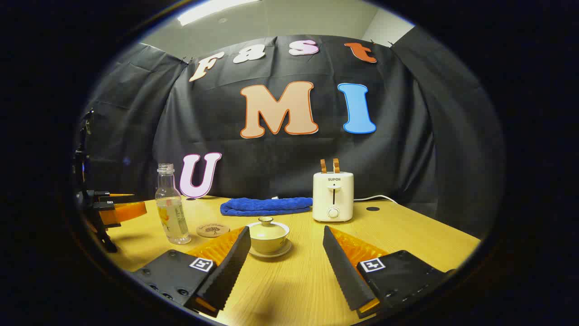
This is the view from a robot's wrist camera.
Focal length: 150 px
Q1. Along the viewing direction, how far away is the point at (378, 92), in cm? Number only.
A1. 58.1

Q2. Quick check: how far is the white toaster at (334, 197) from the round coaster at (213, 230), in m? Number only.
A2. 0.358

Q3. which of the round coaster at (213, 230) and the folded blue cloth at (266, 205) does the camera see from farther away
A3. folded blue cloth

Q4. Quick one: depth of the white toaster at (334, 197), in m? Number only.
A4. 0.404

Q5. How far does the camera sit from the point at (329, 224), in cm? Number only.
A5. 40.0

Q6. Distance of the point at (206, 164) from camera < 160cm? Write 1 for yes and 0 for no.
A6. 1

